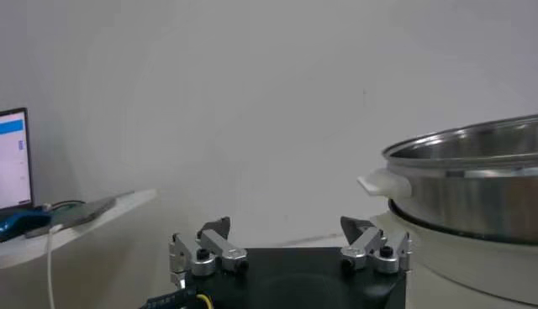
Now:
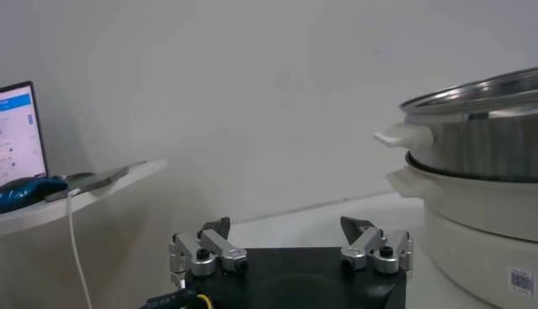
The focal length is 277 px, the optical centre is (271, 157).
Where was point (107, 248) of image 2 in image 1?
[88, 278]
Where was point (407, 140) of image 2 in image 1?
[386, 190]
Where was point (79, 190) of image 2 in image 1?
[61, 226]
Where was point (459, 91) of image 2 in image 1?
[439, 138]
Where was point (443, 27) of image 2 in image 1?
[427, 72]
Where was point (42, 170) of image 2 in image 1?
[27, 197]
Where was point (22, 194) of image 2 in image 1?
[2, 228]
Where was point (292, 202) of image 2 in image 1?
[280, 236]
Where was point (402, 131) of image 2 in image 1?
[382, 180]
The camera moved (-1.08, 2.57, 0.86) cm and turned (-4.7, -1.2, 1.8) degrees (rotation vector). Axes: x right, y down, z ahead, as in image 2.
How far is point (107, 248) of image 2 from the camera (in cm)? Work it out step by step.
In image 1: (88, 278)
Lens distortion: small
With the camera's turn undone = (88, 278) rotated by (4.7, 1.2, -1.8) degrees = (105, 256)
Disparity in y = 256 - 248 = 8 px, too small to triangulate
Estimated depth ≈ 78.2 cm
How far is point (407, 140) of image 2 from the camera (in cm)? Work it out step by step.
In image 1: (386, 190)
Lens distortion: small
With the camera's turn undone = (386, 190) rotated by (4.7, 1.2, -1.8) degrees = (393, 164)
Disparity in y = 164 - 140 = 24 px
Pixels from centre = 164 - 157 = 7 px
Depth = (focal length × move down - pixels from centre × move ahead) / disparity = (277 × 2.57 - 7 × 0.86) / 24 = (711.89 - 6.02) / 24 = 705.87 / 24 = 29.4 cm
